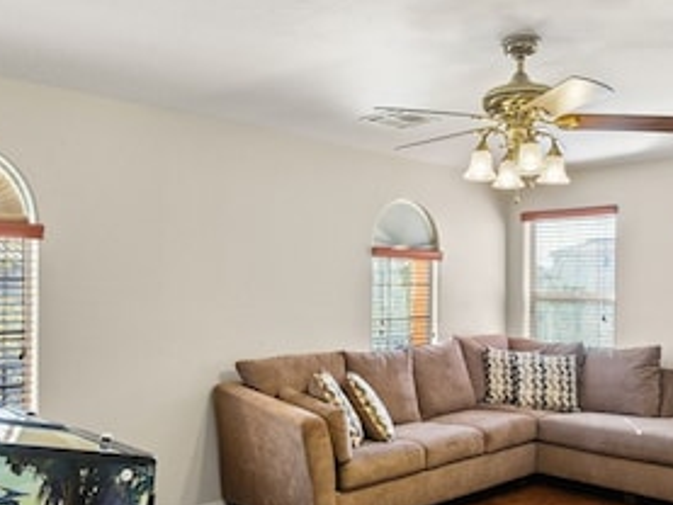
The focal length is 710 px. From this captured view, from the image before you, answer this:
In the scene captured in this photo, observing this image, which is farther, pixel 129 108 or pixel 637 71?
pixel 129 108

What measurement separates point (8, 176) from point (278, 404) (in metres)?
1.80

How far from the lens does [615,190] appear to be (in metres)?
5.48

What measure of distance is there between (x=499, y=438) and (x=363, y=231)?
172cm

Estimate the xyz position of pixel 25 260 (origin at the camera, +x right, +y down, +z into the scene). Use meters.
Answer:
(-1.54, 0.05, 3.71)

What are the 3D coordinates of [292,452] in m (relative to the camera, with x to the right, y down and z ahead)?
(-0.22, 1.05, 3.68)

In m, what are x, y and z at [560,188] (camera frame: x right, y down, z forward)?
(1.88, -0.53, 5.87)

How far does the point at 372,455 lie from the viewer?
3849mm

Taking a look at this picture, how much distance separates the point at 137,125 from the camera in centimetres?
407

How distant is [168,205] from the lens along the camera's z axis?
4162 mm

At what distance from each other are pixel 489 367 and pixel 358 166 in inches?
73.8

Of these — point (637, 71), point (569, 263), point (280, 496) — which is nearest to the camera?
point (637, 71)

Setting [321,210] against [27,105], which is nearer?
[27,105]

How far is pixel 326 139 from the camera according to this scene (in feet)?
15.8

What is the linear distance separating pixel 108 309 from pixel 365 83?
1803 millimetres

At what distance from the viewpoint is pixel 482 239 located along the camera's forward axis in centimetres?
607

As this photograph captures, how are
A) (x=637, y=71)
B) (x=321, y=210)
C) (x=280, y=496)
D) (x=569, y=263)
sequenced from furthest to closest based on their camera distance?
1. (x=569, y=263)
2. (x=321, y=210)
3. (x=280, y=496)
4. (x=637, y=71)

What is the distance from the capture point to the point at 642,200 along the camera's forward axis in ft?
17.4

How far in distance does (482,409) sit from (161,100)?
3.09 m

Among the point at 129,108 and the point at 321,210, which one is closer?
the point at 129,108

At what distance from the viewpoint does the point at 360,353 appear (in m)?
4.79

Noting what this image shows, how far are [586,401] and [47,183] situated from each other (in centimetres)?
381

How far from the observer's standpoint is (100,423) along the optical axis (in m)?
3.81
